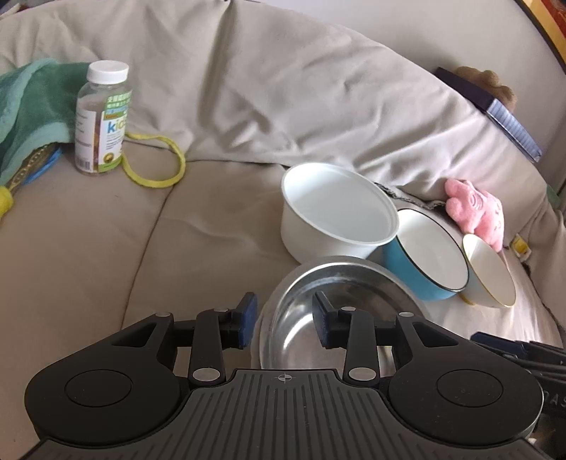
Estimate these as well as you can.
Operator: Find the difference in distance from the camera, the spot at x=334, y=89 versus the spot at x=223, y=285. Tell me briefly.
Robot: It's 5.7 inches deeper.
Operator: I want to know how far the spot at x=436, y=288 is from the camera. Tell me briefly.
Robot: The camera is 10.4 inches from the spot at x=436, y=288.
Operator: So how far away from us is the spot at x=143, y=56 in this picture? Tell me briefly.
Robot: The camera is 13.5 inches from the spot at x=143, y=56.
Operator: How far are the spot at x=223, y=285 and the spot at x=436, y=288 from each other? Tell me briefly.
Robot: About 9.5 inches, straight-line.
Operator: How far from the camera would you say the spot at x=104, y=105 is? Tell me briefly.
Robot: Roughly 9.8 inches from the viewpoint.
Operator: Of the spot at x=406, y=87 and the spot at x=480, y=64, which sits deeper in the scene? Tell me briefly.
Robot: the spot at x=480, y=64
